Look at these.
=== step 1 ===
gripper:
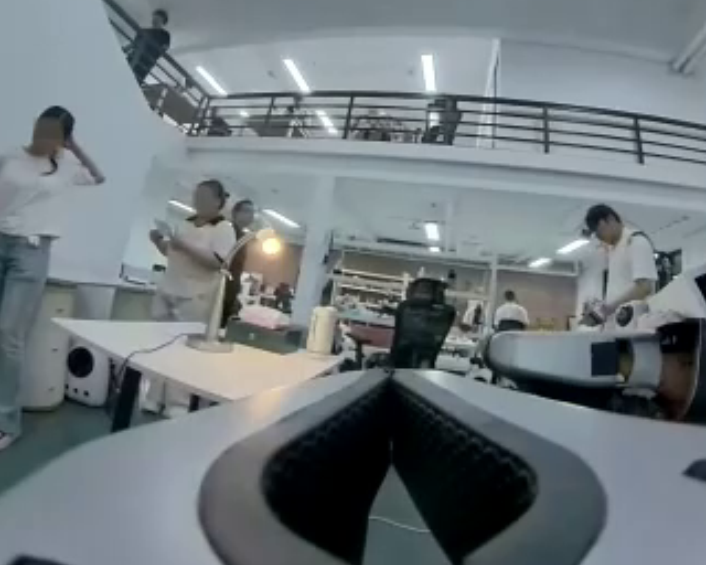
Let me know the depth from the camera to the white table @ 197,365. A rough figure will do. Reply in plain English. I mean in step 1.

3 ft, roughly.

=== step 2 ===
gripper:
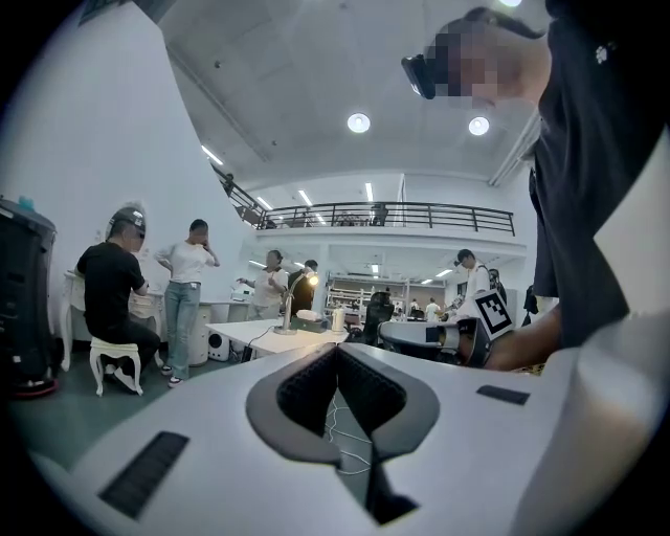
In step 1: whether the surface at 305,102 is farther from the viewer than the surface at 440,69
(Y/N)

N

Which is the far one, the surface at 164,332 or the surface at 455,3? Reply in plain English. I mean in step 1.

The surface at 455,3 is further.

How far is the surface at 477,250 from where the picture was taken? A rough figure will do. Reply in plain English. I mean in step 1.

I'd say 12 ft.

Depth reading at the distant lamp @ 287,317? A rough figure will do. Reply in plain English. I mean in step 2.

The camera is 3 ft from the distant lamp @ 287,317.

